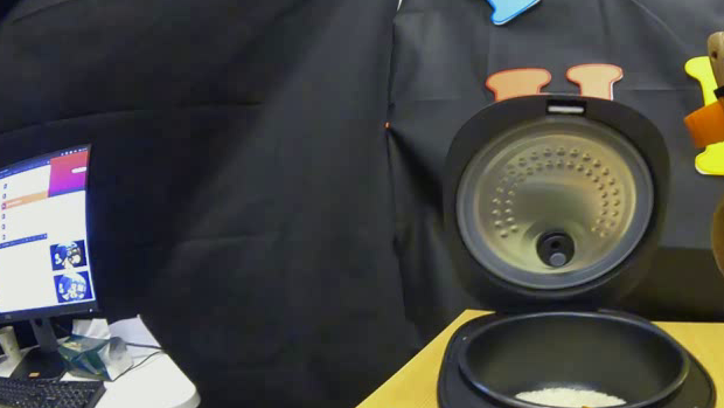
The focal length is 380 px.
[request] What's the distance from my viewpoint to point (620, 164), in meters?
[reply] Somewhere near 0.260 meters.
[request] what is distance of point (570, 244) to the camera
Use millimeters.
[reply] Roughly 306 millimeters from the viewpoint.
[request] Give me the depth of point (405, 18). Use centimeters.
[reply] Around 96.4 centimeters.
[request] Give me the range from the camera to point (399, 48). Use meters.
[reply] Estimated at 0.960 meters.
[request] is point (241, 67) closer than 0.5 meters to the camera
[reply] No
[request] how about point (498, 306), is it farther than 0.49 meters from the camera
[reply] No
